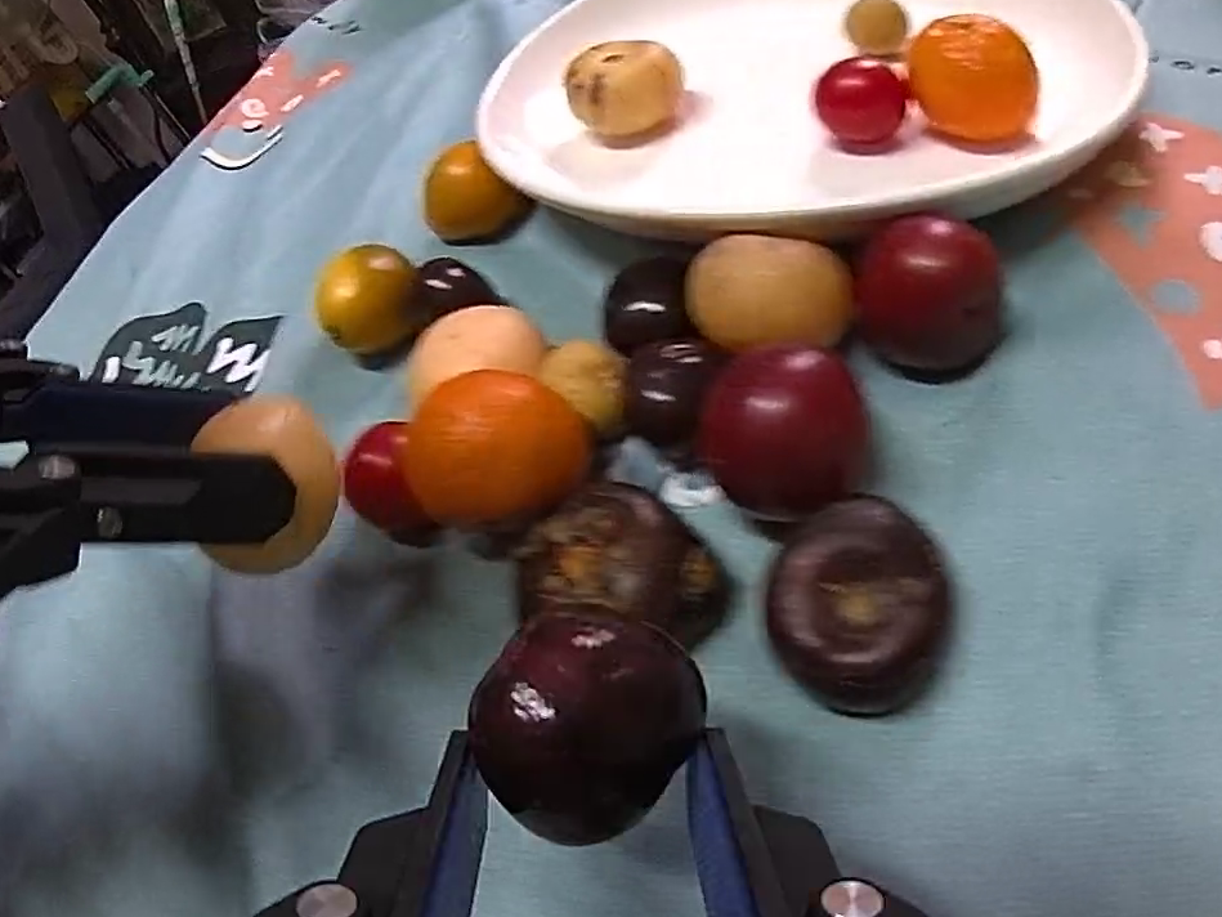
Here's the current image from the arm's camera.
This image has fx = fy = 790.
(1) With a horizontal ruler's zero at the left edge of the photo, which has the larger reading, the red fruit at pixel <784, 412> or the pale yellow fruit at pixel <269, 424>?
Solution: The red fruit
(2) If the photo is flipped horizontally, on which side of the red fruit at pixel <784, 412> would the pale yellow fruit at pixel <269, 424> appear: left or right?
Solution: Right
